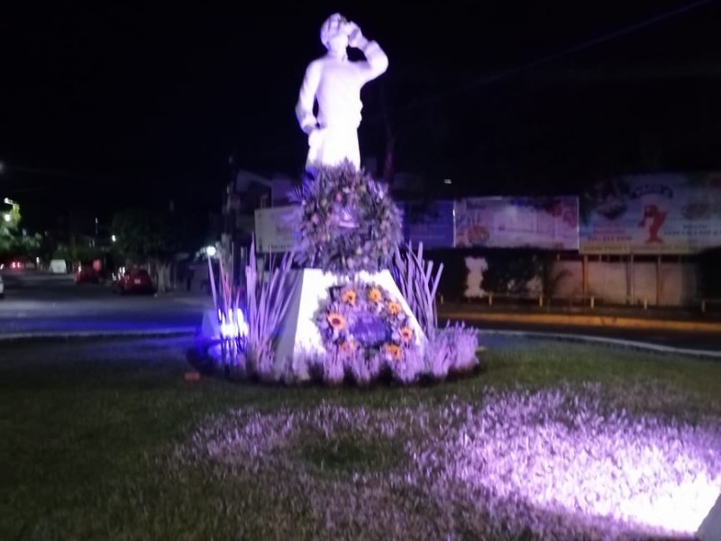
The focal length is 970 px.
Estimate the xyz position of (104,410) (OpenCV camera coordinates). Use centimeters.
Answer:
(-238, 130, 904)

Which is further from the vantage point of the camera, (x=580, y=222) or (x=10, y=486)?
(x=580, y=222)

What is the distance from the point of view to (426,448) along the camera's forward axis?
24.0 feet

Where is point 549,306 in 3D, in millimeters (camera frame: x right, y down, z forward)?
(5537, 1044, 28469)

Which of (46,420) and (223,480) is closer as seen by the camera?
(223,480)

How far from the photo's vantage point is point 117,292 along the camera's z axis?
4803cm

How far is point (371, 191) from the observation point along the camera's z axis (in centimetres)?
1174

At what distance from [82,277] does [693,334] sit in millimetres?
50913

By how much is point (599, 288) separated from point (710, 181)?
178 inches

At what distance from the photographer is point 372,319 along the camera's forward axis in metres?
11.6

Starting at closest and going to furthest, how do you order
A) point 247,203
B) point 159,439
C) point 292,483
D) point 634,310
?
point 292,483
point 159,439
point 634,310
point 247,203

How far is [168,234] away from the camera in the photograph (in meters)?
49.9

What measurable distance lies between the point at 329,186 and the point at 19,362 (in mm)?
5241

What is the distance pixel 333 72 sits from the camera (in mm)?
12023

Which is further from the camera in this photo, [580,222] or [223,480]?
[580,222]

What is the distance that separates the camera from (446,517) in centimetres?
564

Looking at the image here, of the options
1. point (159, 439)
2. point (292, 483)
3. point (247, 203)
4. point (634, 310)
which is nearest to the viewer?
point (292, 483)

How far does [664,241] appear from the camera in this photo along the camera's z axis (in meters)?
27.0

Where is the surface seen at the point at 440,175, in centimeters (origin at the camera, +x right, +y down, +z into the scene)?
(254, -303, 3089)

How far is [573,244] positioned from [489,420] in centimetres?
2147

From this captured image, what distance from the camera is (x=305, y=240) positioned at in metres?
11.6

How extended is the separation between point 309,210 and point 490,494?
19.8 feet

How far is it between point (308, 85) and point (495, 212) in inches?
750
